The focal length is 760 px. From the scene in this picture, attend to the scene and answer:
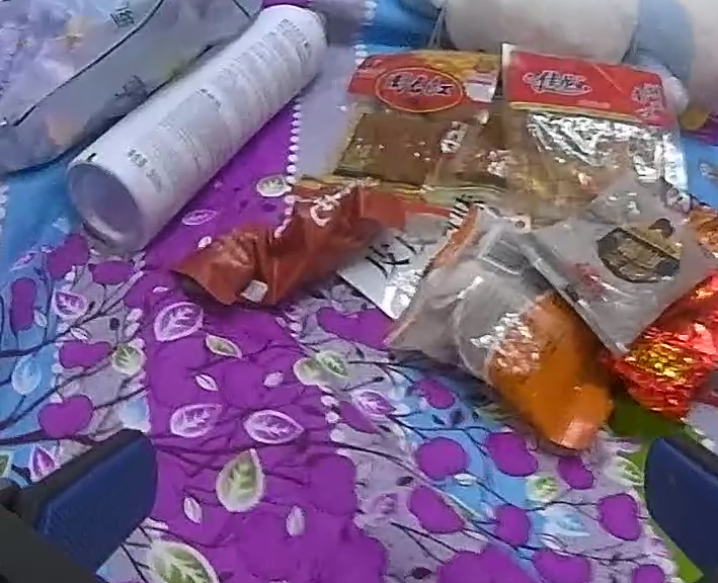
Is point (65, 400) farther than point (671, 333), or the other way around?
point (671, 333)

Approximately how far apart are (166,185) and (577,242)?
20.8cm

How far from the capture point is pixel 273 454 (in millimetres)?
303

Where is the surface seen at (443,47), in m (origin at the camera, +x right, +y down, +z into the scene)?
(0.060, -0.177, 0.527)

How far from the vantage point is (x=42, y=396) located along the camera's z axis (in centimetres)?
31.5

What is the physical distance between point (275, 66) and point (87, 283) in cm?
17.6

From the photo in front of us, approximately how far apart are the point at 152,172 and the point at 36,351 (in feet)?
0.346

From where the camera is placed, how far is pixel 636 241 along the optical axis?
1.208 ft

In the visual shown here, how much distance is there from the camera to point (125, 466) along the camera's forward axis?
4.90 inches

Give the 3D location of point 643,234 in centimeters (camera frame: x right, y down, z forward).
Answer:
(14.5, -2.9, 36.8)

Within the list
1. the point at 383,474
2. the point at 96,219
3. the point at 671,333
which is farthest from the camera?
the point at 96,219

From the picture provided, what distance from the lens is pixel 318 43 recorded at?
19.01 inches

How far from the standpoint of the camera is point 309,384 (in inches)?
12.60

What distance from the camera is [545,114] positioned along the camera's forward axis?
1.409 feet

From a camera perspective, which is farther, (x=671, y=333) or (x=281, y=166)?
(x=281, y=166)

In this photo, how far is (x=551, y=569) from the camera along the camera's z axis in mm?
290

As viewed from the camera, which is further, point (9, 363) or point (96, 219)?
point (96, 219)

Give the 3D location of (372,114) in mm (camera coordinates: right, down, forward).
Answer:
(8, -112, 472)

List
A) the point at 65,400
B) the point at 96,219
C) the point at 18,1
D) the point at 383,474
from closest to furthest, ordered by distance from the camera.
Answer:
the point at 383,474, the point at 65,400, the point at 96,219, the point at 18,1

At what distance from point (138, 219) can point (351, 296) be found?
4.57 inches

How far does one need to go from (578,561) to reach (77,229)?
0.298 metres

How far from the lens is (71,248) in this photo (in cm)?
38.0

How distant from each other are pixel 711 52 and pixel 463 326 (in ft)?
0.939
